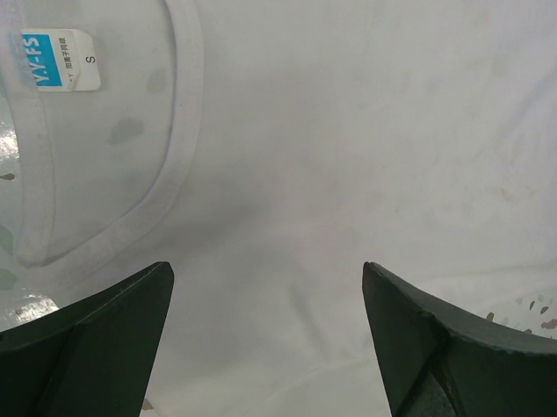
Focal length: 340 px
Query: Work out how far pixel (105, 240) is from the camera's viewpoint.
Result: 178 mm
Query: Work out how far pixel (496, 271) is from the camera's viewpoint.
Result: 308 mm
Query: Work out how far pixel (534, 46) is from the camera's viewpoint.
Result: 270 mm
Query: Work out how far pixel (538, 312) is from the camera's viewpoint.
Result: 349 mm
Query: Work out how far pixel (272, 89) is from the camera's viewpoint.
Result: 197 mm
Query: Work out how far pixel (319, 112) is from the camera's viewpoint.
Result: 210 mm
